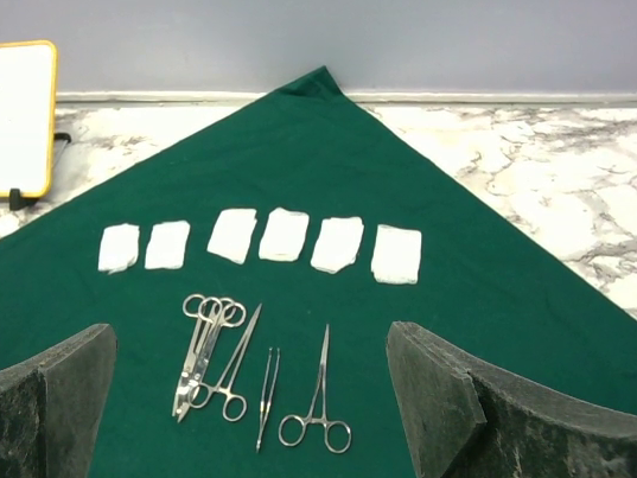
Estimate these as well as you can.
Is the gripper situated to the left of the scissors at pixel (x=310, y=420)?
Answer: yep
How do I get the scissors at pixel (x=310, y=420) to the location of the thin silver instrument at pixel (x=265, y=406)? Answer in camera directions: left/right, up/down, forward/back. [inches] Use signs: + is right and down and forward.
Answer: -1.6, -0.4, 0.6
